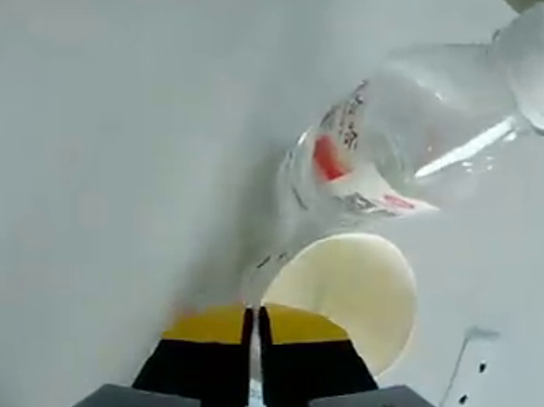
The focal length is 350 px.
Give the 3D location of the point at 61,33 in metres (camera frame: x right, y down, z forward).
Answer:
(-0.142, -0.110, 0.181)

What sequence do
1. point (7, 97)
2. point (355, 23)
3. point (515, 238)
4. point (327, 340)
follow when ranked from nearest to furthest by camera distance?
point (327, 340)
point (7, 97)
point (355, 23)
point (515, 238)

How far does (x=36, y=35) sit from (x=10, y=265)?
0.154 m

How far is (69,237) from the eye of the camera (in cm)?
17.1

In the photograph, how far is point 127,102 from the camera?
7.51 inches

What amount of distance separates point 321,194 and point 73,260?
0.139 metres

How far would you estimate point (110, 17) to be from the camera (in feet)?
0.634

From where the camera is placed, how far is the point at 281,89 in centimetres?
22.3

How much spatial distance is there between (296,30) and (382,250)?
180mm

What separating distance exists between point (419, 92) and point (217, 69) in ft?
0.498

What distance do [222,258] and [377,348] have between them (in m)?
0.101

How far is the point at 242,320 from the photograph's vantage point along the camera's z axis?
102mm

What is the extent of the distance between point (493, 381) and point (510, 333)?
0.049m

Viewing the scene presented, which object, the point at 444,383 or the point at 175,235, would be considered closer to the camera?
the point at 175,235

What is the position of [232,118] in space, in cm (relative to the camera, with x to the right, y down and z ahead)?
(-2.4, -5.2, 21.0)

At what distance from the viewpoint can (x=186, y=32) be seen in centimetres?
20.8

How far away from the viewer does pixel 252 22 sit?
0.735ft

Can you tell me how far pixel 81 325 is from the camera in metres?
0.166

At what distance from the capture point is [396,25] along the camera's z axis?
268 millimetres

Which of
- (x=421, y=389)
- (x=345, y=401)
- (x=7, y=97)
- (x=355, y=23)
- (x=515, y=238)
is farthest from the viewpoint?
(x=515, y=238)

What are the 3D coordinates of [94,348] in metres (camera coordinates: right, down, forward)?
(-0.098, 0.087, 0.167)

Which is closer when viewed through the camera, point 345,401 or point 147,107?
point 345,401

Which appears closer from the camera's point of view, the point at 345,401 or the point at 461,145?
the point at 345,401
